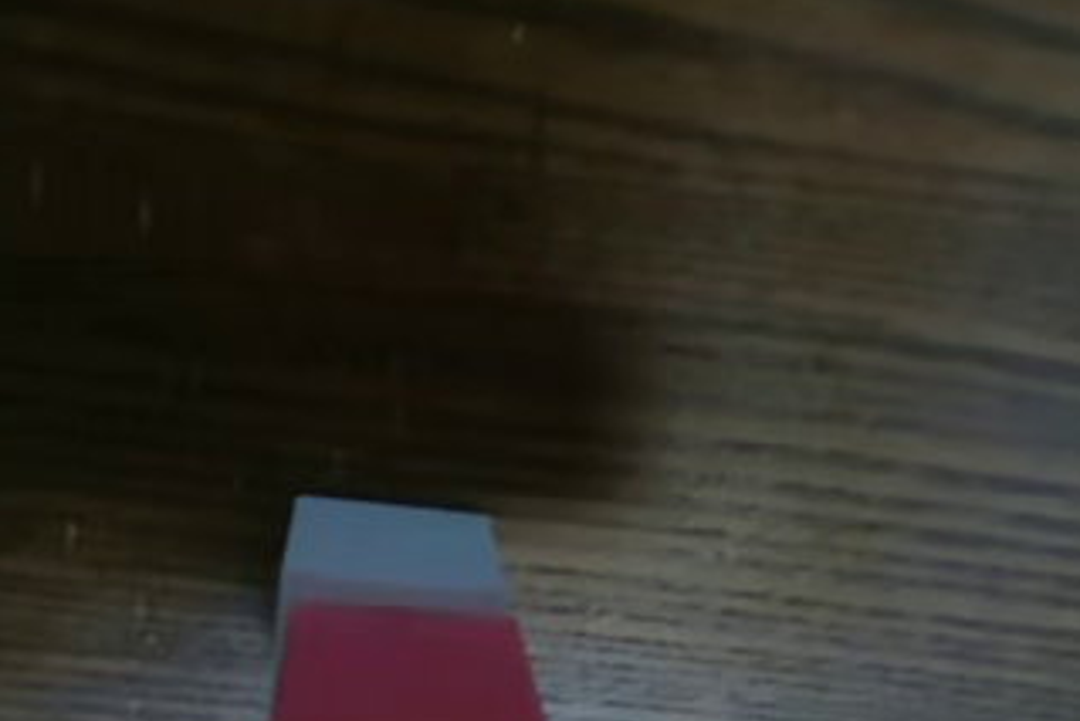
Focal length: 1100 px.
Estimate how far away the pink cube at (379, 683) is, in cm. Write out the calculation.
Physical size ≈ 2.6 cm
Edge pixels: (283, 669), (541, 709)
Apparent size = sqrt((541 - 283)^2 + (709 - 669)^2) = 261 px
Depth = focal length * physical size / apparent size = 1100 * 2.6 / 261 = 11.0 cm
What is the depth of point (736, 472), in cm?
14.7
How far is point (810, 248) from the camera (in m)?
0.138
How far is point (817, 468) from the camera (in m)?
0.147
